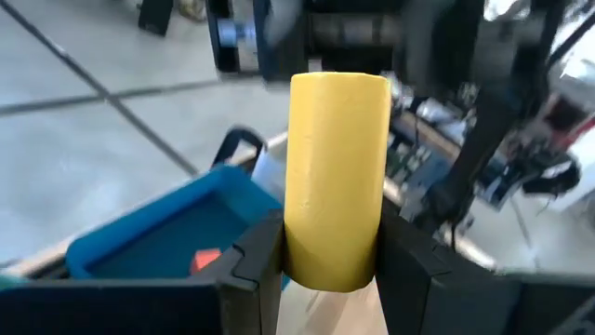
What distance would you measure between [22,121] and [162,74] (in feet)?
3.643

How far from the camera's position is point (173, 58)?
105.56 inches

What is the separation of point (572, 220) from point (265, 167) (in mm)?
5382

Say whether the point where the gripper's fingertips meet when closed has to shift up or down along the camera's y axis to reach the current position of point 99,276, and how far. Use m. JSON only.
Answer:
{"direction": "down", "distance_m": 0.096}

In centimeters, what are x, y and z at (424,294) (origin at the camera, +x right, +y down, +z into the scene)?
(2.6, 2.6, 6.3)

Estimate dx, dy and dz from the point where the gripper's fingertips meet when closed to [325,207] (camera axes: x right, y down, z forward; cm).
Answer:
(-0.3, -0.9, -2.7)

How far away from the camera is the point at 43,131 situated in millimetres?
1432

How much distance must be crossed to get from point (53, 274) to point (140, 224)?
0.092 metres

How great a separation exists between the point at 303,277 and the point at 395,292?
0.084 ft

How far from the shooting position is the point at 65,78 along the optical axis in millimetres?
1788

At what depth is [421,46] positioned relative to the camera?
0.176 metres

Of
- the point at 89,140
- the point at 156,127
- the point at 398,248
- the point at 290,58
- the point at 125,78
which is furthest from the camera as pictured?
the point at 125,78

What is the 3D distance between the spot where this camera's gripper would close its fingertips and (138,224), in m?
0.318

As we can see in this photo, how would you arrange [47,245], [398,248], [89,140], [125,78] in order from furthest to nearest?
[125,78], [89,140], [47,245], [398,248]

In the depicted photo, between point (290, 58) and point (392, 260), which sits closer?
point (392, 260)

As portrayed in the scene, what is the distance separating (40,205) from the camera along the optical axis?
117.1cm

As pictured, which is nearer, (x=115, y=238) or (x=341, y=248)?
(x=341, y=248)

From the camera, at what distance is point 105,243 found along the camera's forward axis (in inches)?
12.55

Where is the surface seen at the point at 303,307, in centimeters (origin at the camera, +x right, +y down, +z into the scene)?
(0.6, 19.2, 42.1)

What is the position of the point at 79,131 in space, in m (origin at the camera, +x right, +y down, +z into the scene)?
(-1.136, -0.200, 1.541)

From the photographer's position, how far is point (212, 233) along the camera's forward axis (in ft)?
1.439

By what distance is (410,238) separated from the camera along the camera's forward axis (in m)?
0.079

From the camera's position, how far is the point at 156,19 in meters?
2.857

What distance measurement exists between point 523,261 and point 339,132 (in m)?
3.344

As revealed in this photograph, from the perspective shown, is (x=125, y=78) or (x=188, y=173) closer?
(x=188, y=173)

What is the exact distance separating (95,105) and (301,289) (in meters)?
1.848

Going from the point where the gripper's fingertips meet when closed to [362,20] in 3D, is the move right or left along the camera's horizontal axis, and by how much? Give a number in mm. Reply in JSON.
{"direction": "right", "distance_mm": 27}
